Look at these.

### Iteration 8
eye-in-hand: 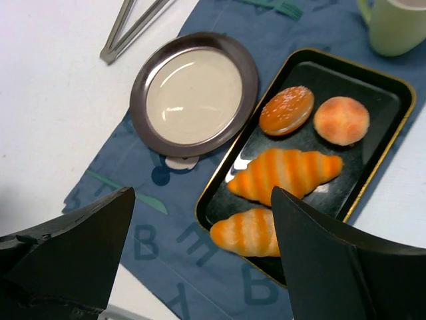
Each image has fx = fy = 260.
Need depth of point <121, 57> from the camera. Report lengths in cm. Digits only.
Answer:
53.1
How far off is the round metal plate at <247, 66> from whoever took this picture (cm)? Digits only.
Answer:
41.0

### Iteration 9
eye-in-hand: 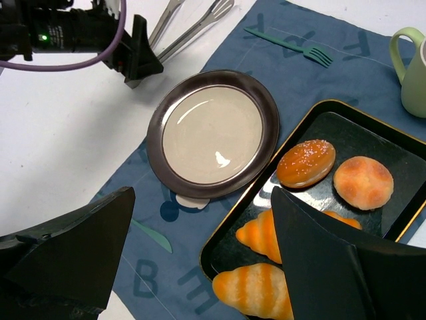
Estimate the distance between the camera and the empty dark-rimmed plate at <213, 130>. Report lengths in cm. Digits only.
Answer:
43.8
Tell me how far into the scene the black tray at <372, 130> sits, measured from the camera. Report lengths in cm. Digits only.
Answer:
36.6
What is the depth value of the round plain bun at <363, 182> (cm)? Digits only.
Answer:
31.6

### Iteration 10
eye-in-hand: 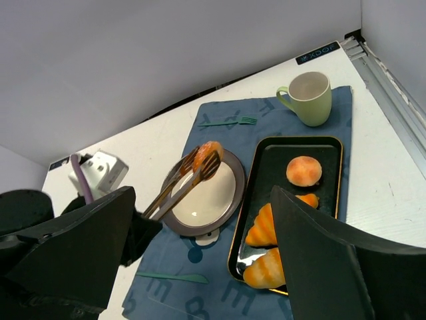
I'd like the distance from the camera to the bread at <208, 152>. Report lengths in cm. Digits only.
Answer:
47.7
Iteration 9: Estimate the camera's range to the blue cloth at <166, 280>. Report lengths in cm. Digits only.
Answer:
39.4

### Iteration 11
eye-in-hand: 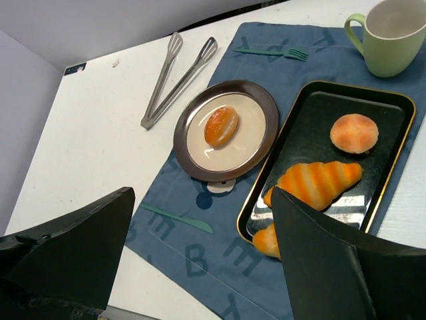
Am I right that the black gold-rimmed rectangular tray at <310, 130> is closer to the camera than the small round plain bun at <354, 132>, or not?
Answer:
no
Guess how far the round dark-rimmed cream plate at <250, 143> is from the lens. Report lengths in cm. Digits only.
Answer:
49.8
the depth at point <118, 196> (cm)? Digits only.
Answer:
12.4
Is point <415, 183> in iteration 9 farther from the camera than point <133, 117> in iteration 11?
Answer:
no
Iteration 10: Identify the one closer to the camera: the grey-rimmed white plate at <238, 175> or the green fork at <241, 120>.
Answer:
grey-rimmed white plate
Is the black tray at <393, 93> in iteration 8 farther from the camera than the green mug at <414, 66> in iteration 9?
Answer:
yes
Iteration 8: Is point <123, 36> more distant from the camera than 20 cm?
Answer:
yes
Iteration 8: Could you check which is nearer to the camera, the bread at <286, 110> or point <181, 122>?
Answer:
bread at <286, 110>
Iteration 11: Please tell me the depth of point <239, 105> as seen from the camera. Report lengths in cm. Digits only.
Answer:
53.8
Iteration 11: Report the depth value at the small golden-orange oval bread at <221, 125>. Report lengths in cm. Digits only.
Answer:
50.0
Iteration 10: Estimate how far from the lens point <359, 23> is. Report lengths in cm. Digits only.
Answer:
65.8
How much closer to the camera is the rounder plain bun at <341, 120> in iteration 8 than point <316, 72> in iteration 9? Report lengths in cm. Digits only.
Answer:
8.4
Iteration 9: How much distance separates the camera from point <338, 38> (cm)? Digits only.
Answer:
42.7
